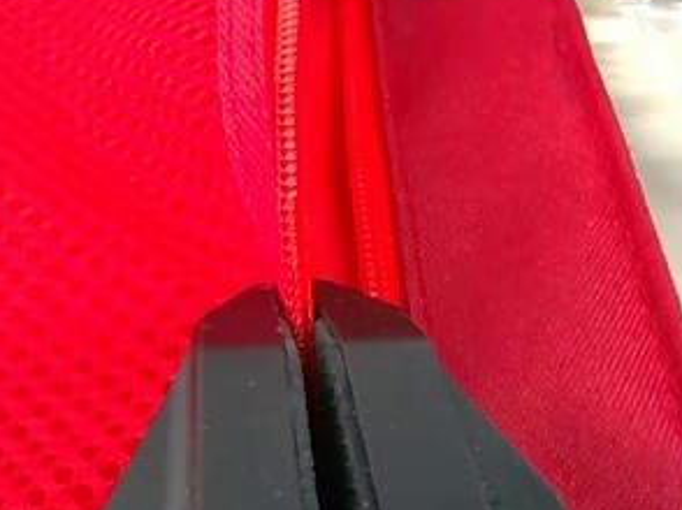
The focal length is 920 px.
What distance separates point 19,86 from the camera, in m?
0.127m
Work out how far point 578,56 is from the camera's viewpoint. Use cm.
14.3cm
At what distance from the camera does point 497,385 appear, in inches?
4.6in
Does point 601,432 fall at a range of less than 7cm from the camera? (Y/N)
N
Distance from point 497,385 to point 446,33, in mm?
54mm
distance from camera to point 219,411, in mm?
70mm
